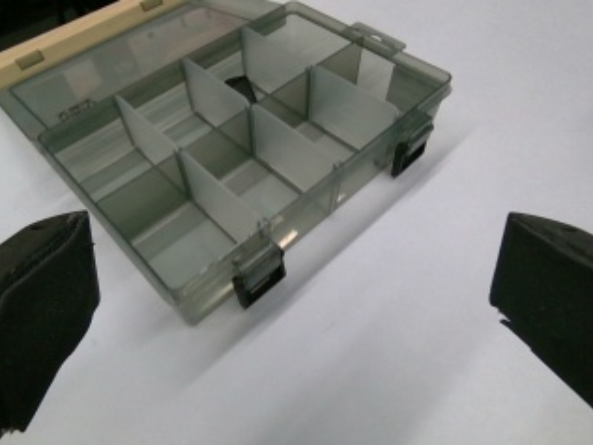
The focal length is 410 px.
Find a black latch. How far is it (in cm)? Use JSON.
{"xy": [260, 270], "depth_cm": 18.0}
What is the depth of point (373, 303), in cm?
19.4
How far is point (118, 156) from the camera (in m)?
0.26
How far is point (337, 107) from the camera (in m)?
0.24
